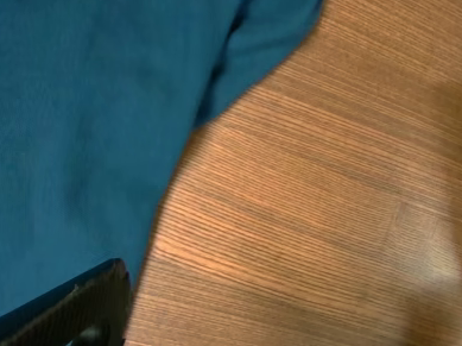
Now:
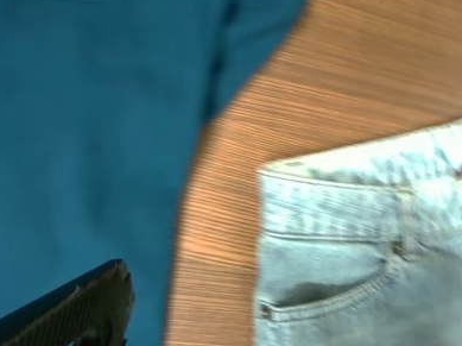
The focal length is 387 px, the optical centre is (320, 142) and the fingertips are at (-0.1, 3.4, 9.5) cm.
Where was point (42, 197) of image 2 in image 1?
[22, 180]
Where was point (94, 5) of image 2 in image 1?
out of view
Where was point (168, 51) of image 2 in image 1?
[171, 49]
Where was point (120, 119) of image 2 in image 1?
[113, 110]
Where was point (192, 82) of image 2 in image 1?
[190, 83]
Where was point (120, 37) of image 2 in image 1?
[126, 29]
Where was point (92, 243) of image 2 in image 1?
[65, 233]
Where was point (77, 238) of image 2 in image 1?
[52, 224]
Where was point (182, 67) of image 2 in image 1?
[182, 67]
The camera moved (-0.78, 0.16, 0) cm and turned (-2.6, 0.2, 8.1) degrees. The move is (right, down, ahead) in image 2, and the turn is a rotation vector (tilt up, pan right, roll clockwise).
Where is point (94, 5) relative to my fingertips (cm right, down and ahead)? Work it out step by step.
Match in image 1: out of view, so can't triangulate
Depth: about 22.0 cm
Right of the camera: about -13.0 cm
Down from the camera: about -7.9 cm
From the fingertips = (right, down, depth) - fingertips = (-13.0, -7.9, 22.0) - (-0.1, 3.4, 9.5) = (-12.9, -11.3, 12.5) cm
Between the fingers? no
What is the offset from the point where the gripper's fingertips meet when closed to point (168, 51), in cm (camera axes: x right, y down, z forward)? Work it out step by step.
Match in image 1: (171, 49)
Lens distortion: small
Corrected for the turn = (171, 49) rotated by (2.6, -0.2, -8.1) degrees = (155, 53)
Parallax in x = 155 - 168 = -13 px
Pixels from centre = 155 - 320 = -165 px
Depth = (focal length * move right - pixels from centre * move ahead) / parallax = (387 * (-0.78) - (-165) * 0) / (-13) = (-301.86 - 0) / (-13) = -301.86 / (-13) = 23.2 cm
Right of the camera = (x - centre x) * depth / focal length = (168 - 320) * 23.2 / 387 = -9.1 cm
Down from the camera = (y - centre y) * depth / focal length = (51 - 142) * 23.2 / 387 = -5.5 cm
From the fingertips = (right, down, depth) - fingertips = (-9.1, -5.5, 23.2) - (-0.1, 3.4, 9.5) = (-9.0, -8.9, 13.7) cm
Between the fingers? no
